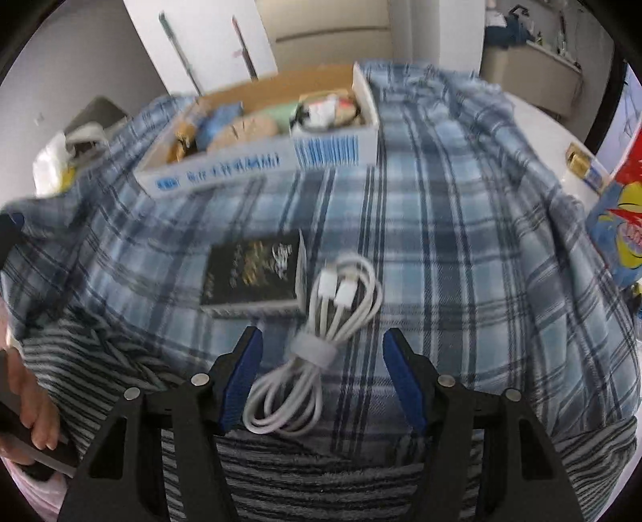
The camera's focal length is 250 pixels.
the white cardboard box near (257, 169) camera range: 8 inches
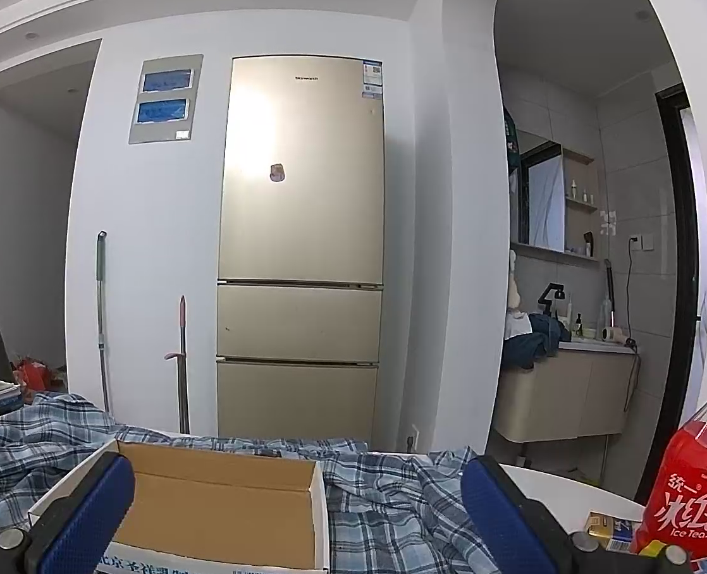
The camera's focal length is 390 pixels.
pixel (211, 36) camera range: 65 inches
